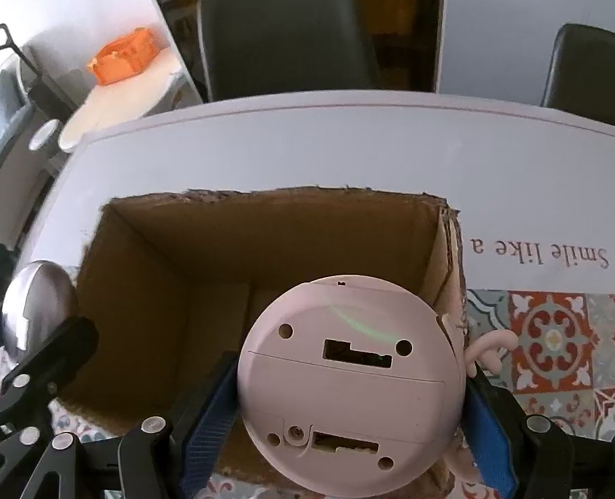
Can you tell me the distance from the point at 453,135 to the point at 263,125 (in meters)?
0.258

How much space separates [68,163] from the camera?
0.556m

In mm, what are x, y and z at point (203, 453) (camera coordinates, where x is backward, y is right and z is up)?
(-74, -28, -51)

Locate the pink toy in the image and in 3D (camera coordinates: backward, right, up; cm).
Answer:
(349,386), at (-8.7, 1.1, -3.7)

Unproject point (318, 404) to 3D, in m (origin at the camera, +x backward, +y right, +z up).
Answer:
(-0.088, 0.002, -0.043)

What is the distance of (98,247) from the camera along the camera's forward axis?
214 mm

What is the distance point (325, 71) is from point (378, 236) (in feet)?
2.099

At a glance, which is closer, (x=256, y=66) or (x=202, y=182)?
(x=202, y=182)

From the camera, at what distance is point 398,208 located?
0.579ft

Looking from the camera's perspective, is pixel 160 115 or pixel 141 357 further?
pixel 160 115

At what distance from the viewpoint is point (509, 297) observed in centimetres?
28.3

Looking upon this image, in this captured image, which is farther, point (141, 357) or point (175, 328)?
point (175, 328)

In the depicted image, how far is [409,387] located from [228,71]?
32.78 inches

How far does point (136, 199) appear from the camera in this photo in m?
0.216

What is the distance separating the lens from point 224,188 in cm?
41.5

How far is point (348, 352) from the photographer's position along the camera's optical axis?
93 mm

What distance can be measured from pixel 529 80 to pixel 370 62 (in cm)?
48.6

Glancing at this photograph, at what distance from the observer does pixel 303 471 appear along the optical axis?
0.278 feet
